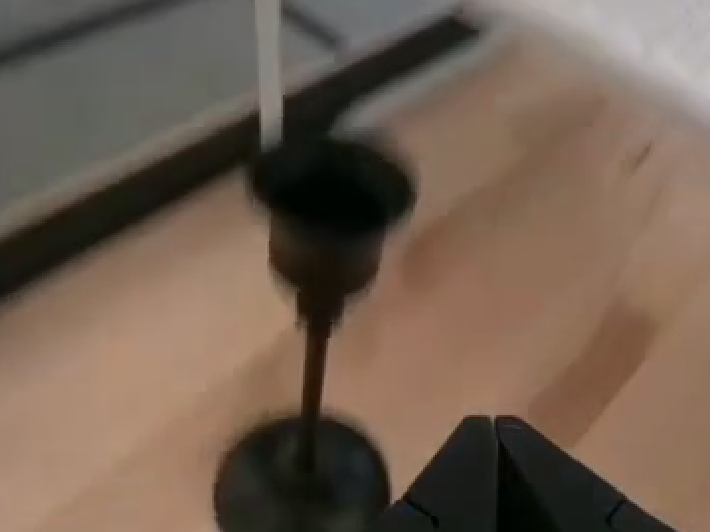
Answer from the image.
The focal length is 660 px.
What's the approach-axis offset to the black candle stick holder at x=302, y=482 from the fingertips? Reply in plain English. Along where the gripper points, the separation between its tips and the black candle stick holder at x=302, y=482 is 123 millimetres.
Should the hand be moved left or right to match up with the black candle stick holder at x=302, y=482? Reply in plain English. In the photo, the black candle stick holder at x=302, y=482 is found to the left of the gripper.
